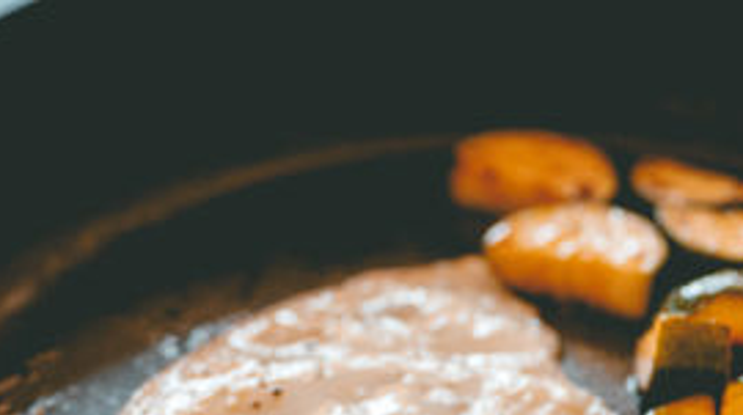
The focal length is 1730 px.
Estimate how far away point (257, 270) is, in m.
0.357
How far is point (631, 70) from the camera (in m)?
0.407
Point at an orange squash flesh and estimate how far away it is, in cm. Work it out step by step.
Location: (529, 171)
Edge pixels: (452, 171), (615, 169)
Size in the image = √((615 - 452)² + (171 - 169)²) = 163 px
True size ≈ 3.5 cm
Distance = focal length · true size / size in the image = 1730 · 3.5 / 163 = 37.1 cm
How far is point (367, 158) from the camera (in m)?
0.397
